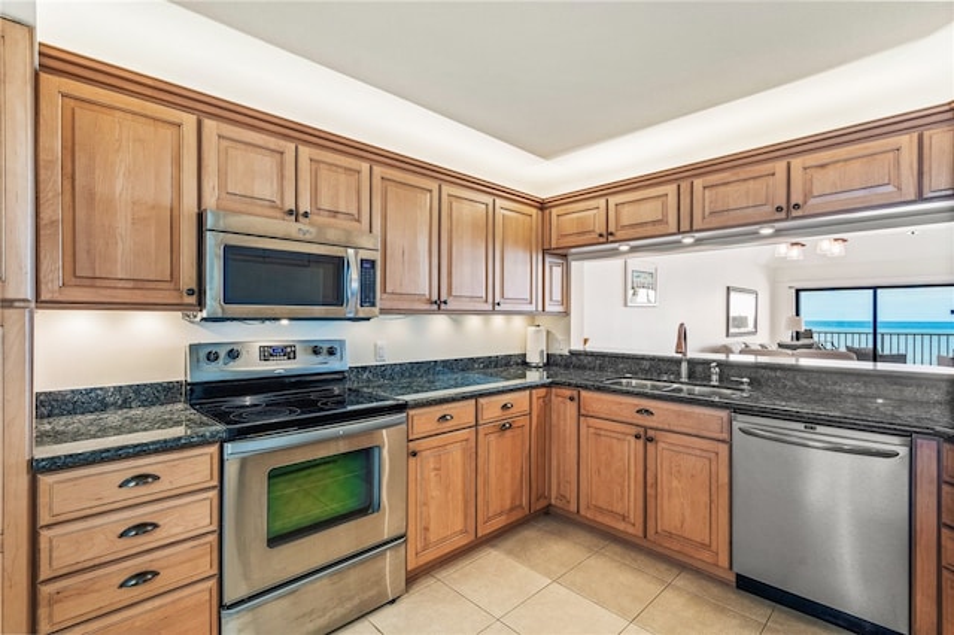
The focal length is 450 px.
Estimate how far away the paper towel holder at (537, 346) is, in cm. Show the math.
Endpoints: (536, 325), (536, 367)
Actual size: about 35.3 cm
Apparent size = 367 - 325 = 42 px
Depth = focal length * actual size / apparent size = 450 * 35.3 / 42 = 378.2 cm
